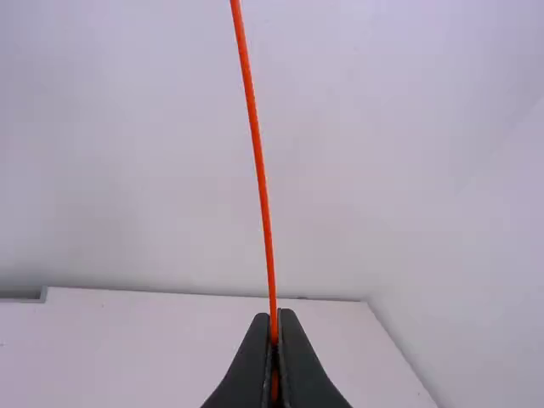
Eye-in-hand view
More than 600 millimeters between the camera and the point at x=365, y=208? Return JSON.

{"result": true}

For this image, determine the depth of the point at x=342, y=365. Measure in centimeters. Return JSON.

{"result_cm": 69.6}

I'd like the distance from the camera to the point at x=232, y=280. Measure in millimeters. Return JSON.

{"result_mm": 695}

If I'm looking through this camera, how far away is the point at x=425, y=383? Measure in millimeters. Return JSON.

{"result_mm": 782}

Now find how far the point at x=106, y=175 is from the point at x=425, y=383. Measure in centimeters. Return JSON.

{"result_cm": 81.6}

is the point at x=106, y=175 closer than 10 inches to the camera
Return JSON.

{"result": false}

